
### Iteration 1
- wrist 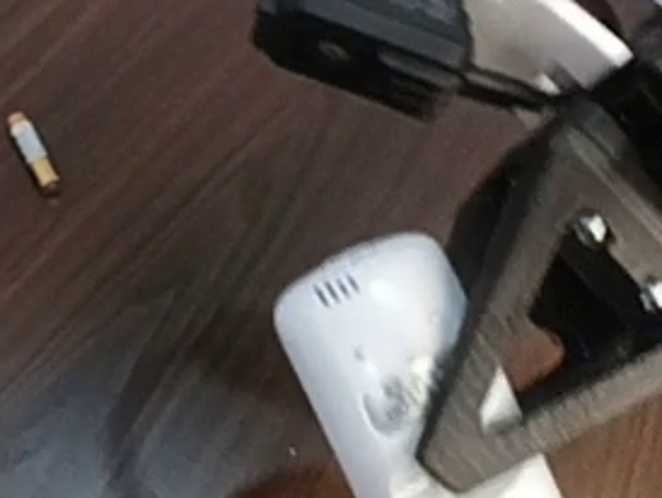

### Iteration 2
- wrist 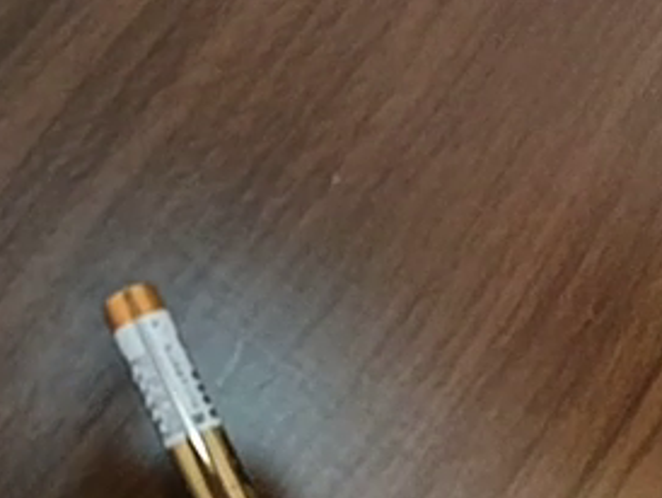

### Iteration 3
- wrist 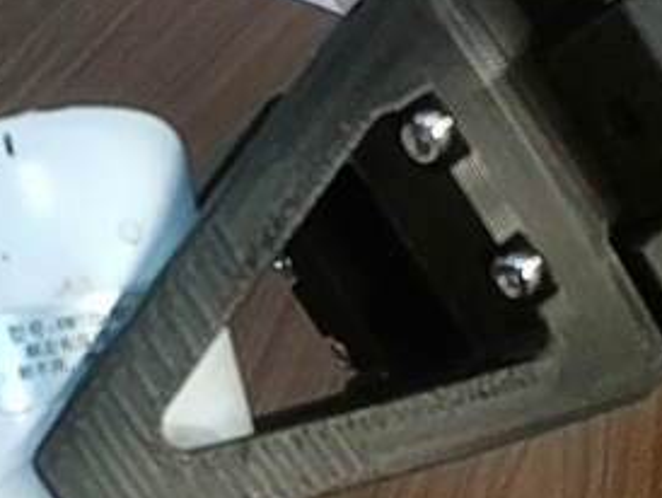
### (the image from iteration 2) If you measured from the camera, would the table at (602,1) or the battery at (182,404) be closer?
the battery

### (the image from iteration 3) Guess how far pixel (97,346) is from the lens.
approximately 9.6 cm

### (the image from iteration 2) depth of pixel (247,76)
approximately 15.8 cm

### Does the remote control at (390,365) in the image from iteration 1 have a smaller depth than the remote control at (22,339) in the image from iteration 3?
no

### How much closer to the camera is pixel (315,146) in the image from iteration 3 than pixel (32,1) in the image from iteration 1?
30.2 cm

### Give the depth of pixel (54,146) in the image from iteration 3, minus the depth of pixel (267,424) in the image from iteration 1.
-20.8 cm

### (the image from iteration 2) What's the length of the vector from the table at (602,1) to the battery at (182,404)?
approximately 12.9 cm

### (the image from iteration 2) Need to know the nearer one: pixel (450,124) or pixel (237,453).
pixel (237,453)

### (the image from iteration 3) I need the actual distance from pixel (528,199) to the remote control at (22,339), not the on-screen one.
approximately 6.5 cm

